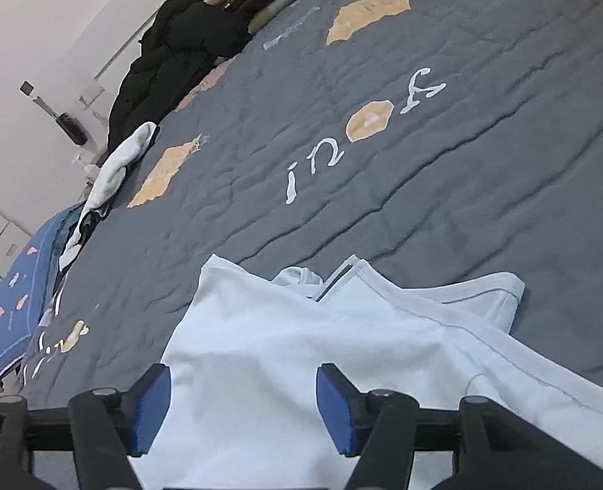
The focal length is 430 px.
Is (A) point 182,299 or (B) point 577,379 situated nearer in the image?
(B) point 577,379

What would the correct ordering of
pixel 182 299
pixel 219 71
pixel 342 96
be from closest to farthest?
pixel 182 299, pixel 342 96, pixel 219 71

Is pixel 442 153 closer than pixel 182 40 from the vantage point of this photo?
Yes

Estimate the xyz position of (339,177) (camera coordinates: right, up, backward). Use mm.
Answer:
(36, 63, -399)

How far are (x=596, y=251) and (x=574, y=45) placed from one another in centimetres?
21.4

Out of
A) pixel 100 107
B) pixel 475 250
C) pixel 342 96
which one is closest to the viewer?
pixel 475 250

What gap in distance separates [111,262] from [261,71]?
51.0cm

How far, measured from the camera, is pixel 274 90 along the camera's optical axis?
73.5 cm

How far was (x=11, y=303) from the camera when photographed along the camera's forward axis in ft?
3.560

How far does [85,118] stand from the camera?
1873mm

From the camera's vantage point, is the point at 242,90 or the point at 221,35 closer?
the point at 242,90

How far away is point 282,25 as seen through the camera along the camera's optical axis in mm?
1053

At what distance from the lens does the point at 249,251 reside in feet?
1.384

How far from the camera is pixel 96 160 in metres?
1.825

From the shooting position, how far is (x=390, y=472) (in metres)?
0.067

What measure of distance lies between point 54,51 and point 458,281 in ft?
6.675

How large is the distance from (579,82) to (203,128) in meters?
0.780

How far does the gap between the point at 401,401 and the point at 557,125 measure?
256 millimetres

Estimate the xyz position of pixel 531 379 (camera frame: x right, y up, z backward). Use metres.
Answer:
(0.094, -0.051, -0.150)

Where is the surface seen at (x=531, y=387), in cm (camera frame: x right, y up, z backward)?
(9.3, -5.4, -14.7)

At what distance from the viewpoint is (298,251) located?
368mm

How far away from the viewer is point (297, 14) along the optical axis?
102.4 cm

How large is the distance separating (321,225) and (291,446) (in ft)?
0.697
